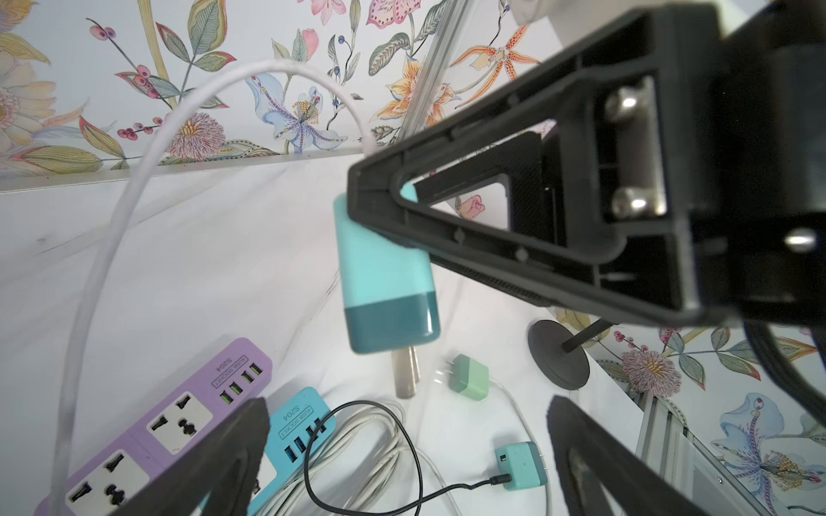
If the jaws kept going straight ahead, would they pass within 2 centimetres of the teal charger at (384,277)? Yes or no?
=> no
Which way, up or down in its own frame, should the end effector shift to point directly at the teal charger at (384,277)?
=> up
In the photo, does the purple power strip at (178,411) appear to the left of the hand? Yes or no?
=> yes
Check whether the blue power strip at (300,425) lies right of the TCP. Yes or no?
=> no
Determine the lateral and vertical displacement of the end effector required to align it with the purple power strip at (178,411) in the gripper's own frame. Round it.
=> left by 19 centimetres, down by 13 centimetres
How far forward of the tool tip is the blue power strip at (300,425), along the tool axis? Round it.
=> 11 centimetres
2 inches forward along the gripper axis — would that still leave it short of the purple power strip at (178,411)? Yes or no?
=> yes
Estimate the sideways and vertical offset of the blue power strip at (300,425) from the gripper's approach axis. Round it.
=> left by 10 centimetres, down by 17 centimetres
